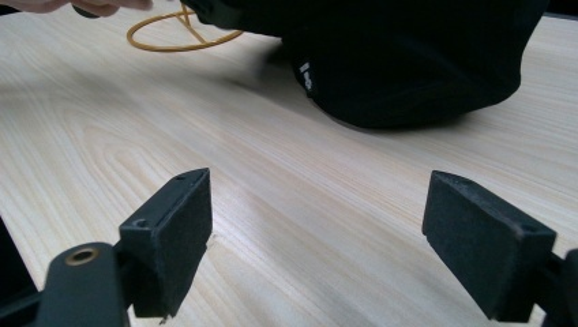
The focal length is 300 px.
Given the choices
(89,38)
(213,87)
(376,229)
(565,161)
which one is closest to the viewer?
(376,229)

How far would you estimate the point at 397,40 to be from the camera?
0.601 feet

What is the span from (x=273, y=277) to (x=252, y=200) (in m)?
0.049

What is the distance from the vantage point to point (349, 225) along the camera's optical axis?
15.8 centimetres

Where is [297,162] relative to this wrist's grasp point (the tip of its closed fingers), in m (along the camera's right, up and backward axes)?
(-0.003, 0.007, -0.084)

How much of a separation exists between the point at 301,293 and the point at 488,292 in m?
0.078

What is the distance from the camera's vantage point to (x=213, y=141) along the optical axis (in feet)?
0.711

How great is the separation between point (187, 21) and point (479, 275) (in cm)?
47.0

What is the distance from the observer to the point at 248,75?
294 millimetres

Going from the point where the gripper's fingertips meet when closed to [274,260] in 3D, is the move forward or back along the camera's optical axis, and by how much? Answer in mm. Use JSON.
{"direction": "forward", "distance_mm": 32}

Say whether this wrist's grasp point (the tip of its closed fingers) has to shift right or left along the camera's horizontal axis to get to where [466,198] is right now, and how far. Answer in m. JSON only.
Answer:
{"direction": "right", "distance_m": 0.039}

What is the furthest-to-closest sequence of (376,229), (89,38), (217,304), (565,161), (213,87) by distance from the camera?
(89,38) > (213,87) > (565,161) > (376,229) > (217,304)

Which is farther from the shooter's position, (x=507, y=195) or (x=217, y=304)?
(x=507, y=195)

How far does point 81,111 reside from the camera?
10.11 inches

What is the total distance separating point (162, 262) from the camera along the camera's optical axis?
0.065 m

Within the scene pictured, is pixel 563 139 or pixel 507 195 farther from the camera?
pixel 563 139

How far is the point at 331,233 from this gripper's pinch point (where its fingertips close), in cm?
5.4

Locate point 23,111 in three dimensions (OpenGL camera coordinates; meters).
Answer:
(-0.235, 0.047, -0.262)

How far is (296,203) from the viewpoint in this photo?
0.171m

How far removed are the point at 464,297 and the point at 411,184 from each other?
68mm

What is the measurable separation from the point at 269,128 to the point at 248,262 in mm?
111

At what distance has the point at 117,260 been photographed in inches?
2.50

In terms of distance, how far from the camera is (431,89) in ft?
0.618

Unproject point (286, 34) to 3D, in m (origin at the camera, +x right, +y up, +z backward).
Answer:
(-0.001, 0.100, -0.229)

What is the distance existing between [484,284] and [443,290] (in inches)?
2.58

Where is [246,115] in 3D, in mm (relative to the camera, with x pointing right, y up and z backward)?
(-34, 39, -241)
